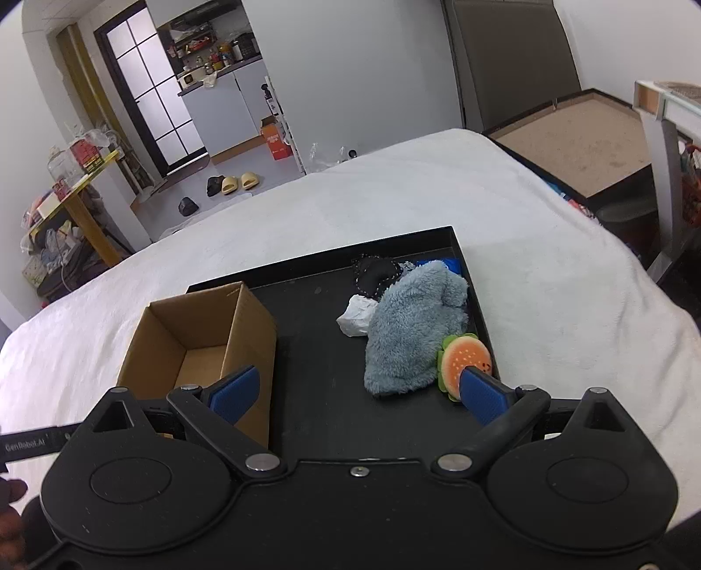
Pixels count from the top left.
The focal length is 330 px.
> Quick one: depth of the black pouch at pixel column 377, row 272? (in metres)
0.366
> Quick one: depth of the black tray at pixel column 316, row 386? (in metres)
0.328
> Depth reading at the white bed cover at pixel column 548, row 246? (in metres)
0.361
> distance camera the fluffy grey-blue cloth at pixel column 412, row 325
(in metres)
0.276
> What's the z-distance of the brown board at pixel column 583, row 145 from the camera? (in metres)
0.504
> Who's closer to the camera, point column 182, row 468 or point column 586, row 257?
point column 182, row 468
